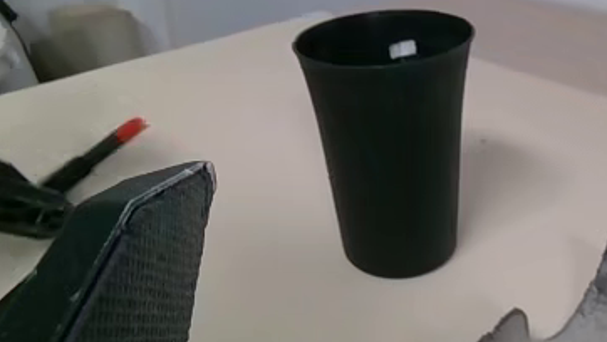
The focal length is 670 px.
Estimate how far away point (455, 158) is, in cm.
31.6
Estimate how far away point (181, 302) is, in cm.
8.6
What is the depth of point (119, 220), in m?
0.07
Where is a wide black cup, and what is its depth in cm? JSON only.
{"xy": [403, 145], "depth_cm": 28.8}
